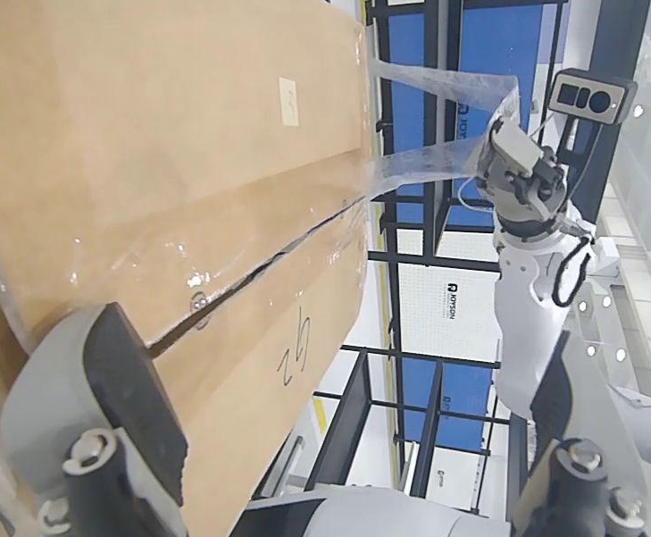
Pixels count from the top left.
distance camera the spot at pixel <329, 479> 145.0 cm
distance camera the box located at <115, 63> 11.3 cm
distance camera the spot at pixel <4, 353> 8.9 cm
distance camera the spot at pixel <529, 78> 248.4 cm
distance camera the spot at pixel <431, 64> 85.4 cm
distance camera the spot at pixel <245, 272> 18.1 cm
